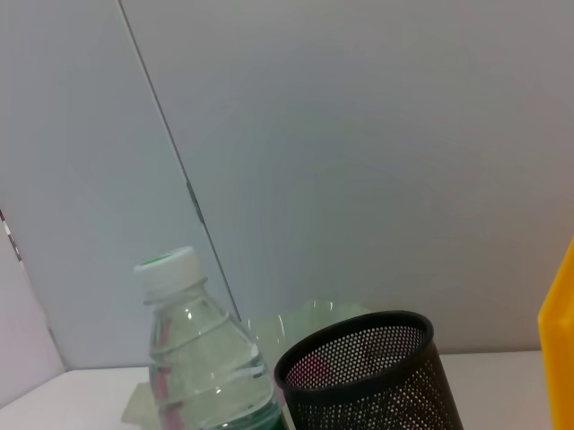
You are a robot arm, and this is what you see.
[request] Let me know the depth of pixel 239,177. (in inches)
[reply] It's 21.0 inches away.
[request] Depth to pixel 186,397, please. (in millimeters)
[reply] It's about 256 millimeters away.
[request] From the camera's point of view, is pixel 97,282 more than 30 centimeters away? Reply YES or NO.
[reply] YES
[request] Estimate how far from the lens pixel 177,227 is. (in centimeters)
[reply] 60.7 centimeters or so.
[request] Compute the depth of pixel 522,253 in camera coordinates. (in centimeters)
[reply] Roughly 40.7 centimeters.
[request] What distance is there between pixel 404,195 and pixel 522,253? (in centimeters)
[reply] That's roughly 9.8 centimeters.
